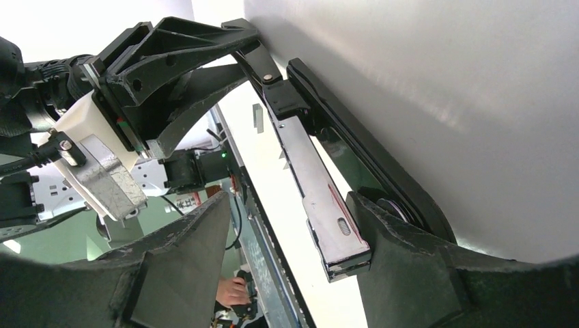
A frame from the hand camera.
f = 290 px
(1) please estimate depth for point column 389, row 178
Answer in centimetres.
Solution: Roughly 12.6 centimetres
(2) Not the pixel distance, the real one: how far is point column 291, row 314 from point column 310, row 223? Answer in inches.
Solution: Roughly 16.7 inches
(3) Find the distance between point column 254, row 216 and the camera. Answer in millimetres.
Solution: Roughly 567 millimetres
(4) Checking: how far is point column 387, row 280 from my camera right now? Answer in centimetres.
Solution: Roughly 9.1 centimetres
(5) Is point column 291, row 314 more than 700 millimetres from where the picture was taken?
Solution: No
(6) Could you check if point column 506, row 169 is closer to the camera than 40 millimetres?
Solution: No
